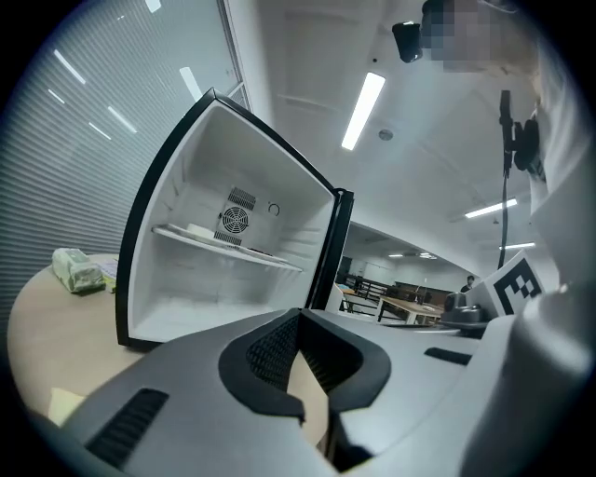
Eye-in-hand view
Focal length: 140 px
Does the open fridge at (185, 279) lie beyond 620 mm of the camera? No
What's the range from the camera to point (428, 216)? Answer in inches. The camera is 111.7 in from point (428, 216).
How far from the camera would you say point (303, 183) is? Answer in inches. 14.8 in or so.
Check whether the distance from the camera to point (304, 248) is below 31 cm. No
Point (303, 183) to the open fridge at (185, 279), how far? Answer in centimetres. It comes to 43.0 cm.
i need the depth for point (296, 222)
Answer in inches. Estimated at 19.1 in.
